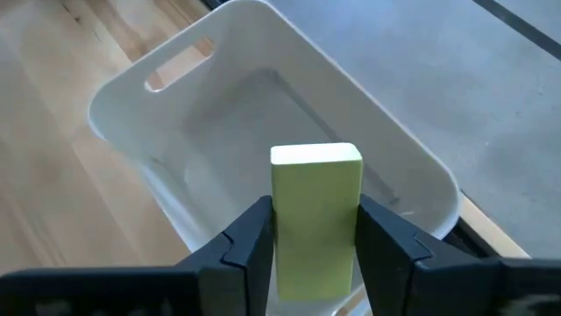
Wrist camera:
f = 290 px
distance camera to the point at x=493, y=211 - 1.000 m
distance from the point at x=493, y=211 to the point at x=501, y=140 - 0.286 m
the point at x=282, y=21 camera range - 0.187 m
